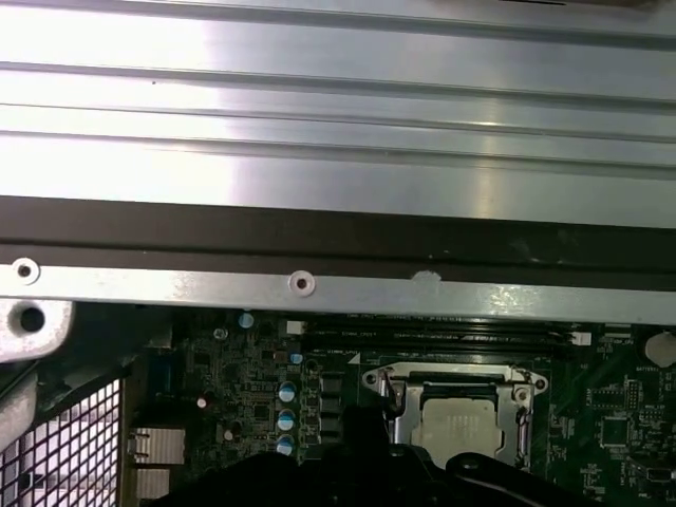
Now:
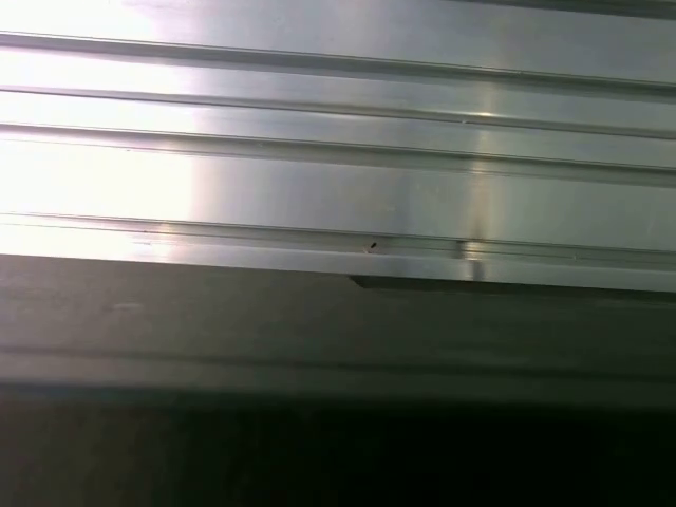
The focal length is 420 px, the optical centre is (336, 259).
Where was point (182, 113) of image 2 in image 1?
[330, 130]
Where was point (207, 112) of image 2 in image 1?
[350, 129]
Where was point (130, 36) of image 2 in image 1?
[295, 72]
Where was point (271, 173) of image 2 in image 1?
[397, 175]
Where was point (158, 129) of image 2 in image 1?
[312, 142]
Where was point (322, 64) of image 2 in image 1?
[438, 92]
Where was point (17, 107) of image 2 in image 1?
[206, 127]
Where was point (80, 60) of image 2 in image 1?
[255, 91]
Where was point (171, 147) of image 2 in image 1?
[321, 156]
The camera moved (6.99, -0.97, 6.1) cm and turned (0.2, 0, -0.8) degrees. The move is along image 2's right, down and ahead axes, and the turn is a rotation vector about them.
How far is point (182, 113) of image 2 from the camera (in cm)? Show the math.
Same point in image 1: (330, 130)
Lens distortion: small
Without the rotation = (330, 130) rotated by (-0.2, 0, 0.8) degrees = (332, 132)
Disparity in x = 332 - 182 = 150 px
Pixels from centre = 332 - 336 = -4 px
Depth = (focal length × move right - pixels from centre × move ahead) / disparity = (420 × 6.99 - (-4) × 6.1) / 150 = (2935.8 - (-24.4)) / 150 = 2960.2 / 150 = 19.7 cm
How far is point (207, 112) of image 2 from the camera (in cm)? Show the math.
Same point in image 1: (350, 129)
Lens distortion: small
Without the rotation = (350, 129) rotated by (-0.2, 0, 0.8) degrees = (352, 131)
Disparity in x = 352 - 207 = 145 px
Pixels from centre = 352 - 336 = 16 px
Depth = (focal length × move right - pixels from centre × move ahead) / disparity = (420 × 6.99 - 16 × 6.1) / 145 = (2935.8 - 97.6) / 145 = 2838.2 / 145 = 19.6 cm
